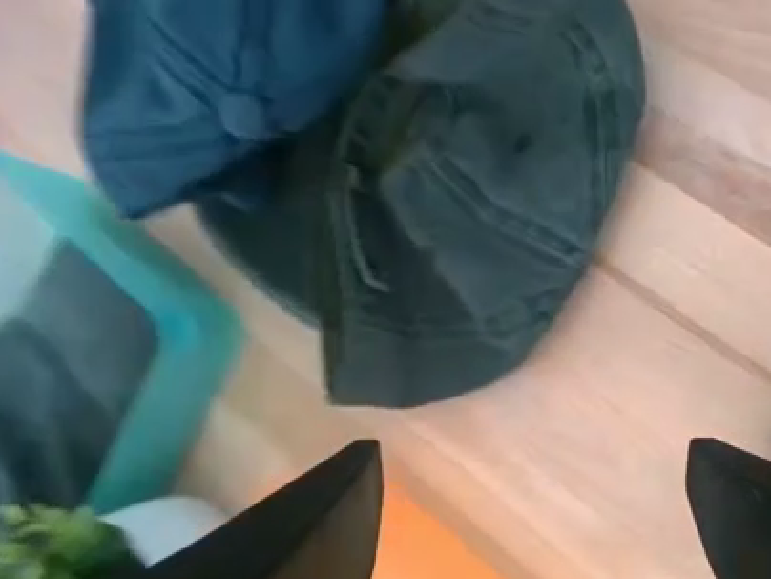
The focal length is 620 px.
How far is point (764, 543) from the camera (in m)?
0.08
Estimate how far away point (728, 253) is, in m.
0.26
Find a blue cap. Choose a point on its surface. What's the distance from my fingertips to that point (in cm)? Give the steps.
Where the fingertips would meet: pixel (528, 459), depth ≈ 11.0 cm
Blue cap: pixel (218, 77), depth ≈ 23.2 cm
Ahead = object depth - fingertip depth = 23.2 - 11.0 = 12.2 cm
Right of the fingertips ≈ -10.5 cm
Down from the fingertips ≈ -12.2 cm
Straight-line distance = √(ahead² + right² + down²) = √(12.2² + (-10.5)² + (-12.2)²) = 20.2 cm
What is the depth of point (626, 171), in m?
0.27
